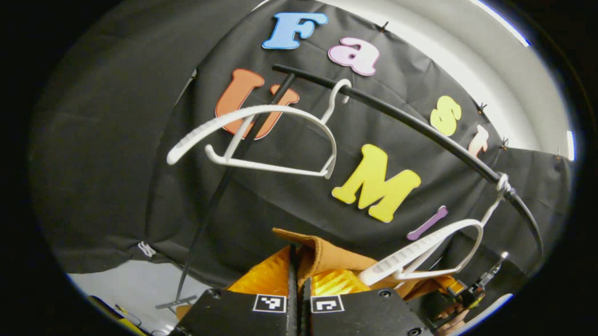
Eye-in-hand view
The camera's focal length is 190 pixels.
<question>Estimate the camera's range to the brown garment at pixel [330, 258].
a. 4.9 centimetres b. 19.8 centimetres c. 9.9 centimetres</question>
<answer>c</answer>
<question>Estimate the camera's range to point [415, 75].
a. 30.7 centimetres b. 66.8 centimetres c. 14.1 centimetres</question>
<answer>b</answer>
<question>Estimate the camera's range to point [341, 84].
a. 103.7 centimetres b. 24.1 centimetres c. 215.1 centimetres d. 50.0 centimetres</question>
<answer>b</answer>
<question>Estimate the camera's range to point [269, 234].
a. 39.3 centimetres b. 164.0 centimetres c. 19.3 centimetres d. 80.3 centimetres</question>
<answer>d</answer>
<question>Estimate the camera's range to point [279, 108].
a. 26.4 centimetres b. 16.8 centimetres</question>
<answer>b</answer>
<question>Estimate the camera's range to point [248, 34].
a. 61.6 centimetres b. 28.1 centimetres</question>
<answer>a</answer>
